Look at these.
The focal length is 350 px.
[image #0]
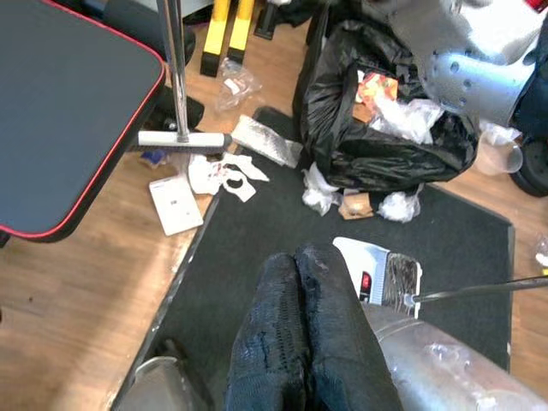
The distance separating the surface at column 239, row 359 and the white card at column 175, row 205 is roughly 823 millimetres.
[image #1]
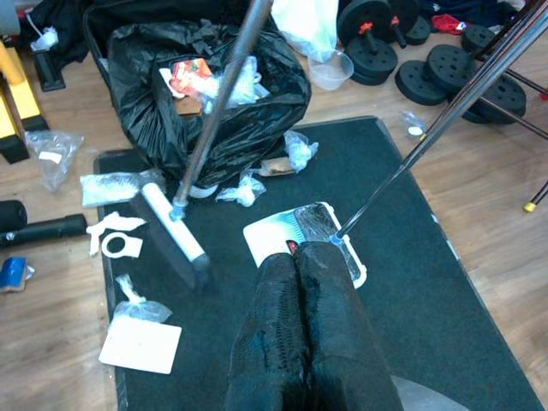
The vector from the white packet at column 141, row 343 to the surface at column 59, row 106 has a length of 681 millimetres.
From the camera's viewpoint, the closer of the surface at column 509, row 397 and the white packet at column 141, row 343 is the white packet at column 141, row 343.
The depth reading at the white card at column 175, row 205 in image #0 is 846 millimetres.
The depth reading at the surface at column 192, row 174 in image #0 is 874 millimetres.
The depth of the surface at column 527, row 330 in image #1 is 950 millimetres.
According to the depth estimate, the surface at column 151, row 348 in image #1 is 723 millimetres from the camera.
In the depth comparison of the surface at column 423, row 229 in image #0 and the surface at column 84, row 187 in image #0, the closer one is the surface at column 84, row 187 in image #0.
